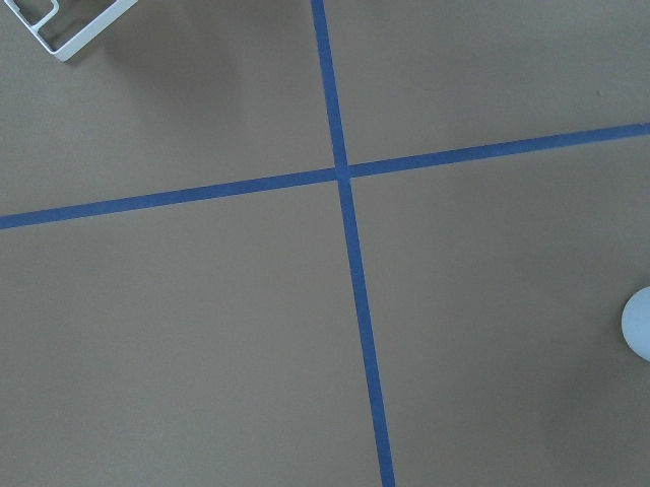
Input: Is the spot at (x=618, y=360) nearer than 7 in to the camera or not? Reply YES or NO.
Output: NO
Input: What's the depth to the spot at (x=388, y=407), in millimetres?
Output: 363 mm
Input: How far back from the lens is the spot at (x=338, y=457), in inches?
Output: 14.3 in
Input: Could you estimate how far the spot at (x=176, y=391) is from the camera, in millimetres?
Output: 365 mm
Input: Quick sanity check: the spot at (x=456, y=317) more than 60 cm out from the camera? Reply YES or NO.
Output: NO
